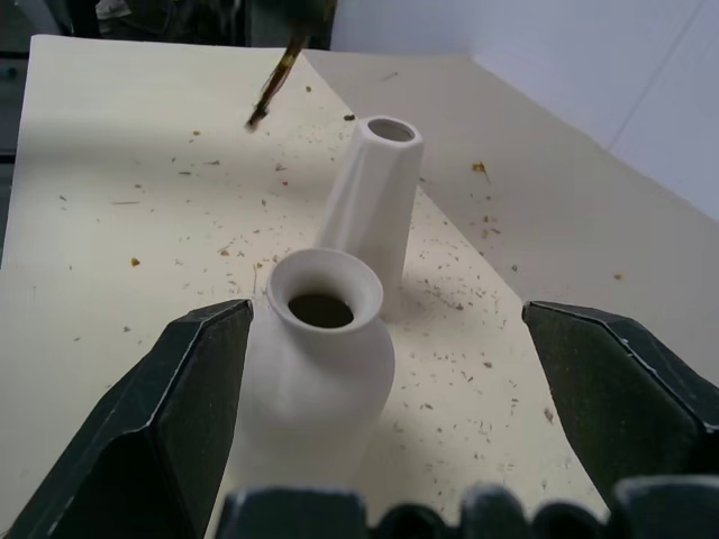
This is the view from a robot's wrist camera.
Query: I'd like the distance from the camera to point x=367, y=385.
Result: 17.7 cm
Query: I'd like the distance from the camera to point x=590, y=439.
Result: 7.8 cm
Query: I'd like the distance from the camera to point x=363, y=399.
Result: 17.6 cm
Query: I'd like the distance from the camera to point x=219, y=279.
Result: 35.0 cm
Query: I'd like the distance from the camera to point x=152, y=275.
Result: 33.9 cm
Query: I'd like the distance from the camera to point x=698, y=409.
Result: 5.9 cm
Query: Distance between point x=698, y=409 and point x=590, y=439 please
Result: 2.3 cm
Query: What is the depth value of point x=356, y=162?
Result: 27.2 cm
